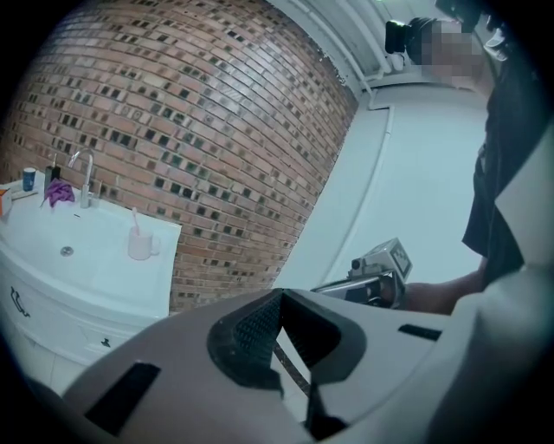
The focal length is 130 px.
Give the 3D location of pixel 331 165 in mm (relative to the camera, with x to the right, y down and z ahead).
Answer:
(442, -498, 1017)

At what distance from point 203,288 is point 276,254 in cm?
59.9

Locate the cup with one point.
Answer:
(140,247)

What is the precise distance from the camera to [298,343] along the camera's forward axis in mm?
77

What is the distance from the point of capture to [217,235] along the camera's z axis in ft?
2.362

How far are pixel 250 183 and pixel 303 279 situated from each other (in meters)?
0.784

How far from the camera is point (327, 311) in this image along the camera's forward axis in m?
0.067

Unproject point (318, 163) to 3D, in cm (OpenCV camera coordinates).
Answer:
(30.9, -46.8, 94.1)

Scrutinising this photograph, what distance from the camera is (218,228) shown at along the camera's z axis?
70.9 centimetres

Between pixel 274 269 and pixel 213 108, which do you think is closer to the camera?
pixel 213 108

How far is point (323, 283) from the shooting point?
82.3 centimetres

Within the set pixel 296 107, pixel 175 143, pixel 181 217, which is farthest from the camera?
pixel 296 107

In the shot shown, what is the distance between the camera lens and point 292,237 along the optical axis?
1.060 meters

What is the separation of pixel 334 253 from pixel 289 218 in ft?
1.344

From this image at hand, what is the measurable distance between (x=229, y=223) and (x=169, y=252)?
36.8 cm

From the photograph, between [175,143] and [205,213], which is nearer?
[175,143]

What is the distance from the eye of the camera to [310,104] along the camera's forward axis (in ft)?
2.337

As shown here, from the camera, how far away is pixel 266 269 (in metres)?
1.034
